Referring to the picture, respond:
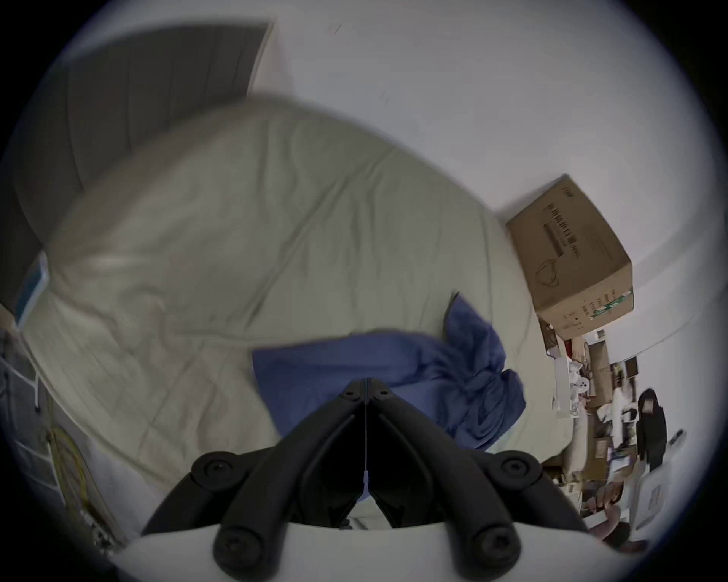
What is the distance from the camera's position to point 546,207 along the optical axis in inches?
31.56

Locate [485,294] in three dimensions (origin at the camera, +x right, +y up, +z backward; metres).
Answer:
(0.343, -0.010, -0.549)

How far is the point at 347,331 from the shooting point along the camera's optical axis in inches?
12.49

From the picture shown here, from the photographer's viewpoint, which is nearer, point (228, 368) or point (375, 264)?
point (228, 368)

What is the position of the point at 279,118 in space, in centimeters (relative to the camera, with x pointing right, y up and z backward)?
(-27.1, 55.7, -51.8)

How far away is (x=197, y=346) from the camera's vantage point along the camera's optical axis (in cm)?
21.4

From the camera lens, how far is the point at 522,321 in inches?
24.39

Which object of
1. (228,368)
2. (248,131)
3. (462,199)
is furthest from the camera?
(462,199)

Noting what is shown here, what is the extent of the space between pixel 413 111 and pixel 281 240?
829 mm

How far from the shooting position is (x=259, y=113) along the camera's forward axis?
49.5 cm

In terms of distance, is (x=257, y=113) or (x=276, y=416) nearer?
(x=276, y=416)

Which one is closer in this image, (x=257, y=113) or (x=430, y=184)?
(x=257, y=113)

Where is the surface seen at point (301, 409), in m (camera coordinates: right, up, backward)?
(-0.079, -0.150, -0.242)

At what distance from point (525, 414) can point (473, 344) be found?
13.89 inches

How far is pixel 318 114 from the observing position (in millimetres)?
632

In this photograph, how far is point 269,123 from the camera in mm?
481

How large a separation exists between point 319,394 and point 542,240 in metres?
1.13

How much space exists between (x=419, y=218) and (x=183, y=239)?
53.2cm

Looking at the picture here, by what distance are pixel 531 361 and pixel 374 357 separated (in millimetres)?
618

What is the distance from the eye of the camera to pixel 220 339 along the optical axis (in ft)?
0.76

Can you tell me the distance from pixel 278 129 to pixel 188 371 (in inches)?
25.09

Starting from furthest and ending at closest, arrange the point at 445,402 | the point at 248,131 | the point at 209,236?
1. the point at 248,131
2. the point at 445,402
3. the point at 209,236

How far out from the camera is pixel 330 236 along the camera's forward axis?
0.38 metres
